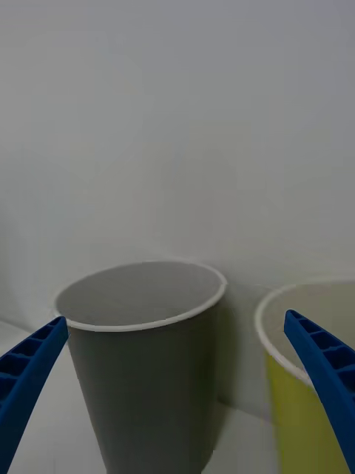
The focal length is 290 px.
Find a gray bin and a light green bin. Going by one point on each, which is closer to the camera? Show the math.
Gray bin: at (140, 370), depth: about 27.5 cm
Light green bin: at (295, 399), depth: about 19.4 cm
Compare the depths: 19.4 < 27.5
Closer to the camera: light green bin
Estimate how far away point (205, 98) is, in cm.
36.1
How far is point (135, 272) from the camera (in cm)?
44.2
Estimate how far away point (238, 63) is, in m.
0.329
